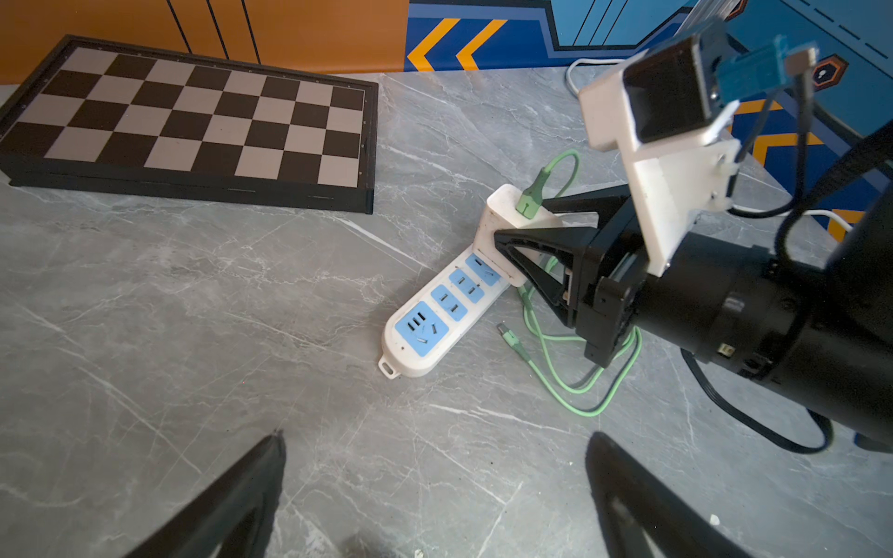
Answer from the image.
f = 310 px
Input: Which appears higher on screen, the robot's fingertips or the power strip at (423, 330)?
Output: In the frame, the power strip at (423, 330) appears higher than the robot's fingertips.
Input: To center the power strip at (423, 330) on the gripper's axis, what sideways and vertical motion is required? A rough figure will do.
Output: Move the gripper 0.01 meters to the left and 0.07 meters down.
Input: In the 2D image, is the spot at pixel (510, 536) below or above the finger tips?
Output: The spot at pixel (510, 536) appears below the finger tips in the 2D image.
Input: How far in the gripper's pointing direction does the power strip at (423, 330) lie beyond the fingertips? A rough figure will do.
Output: About 0.15 meters.
